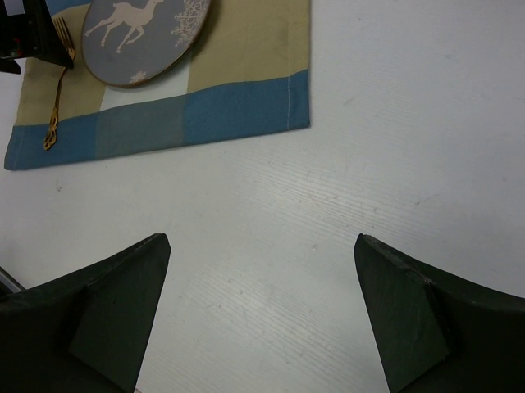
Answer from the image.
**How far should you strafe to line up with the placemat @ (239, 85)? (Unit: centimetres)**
2.4 left

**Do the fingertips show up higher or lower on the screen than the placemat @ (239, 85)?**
lower

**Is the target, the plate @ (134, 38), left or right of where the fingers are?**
left

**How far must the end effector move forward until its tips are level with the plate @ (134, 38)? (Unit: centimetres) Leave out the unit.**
36.5

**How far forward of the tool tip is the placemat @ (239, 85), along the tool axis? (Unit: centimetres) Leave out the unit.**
24.7

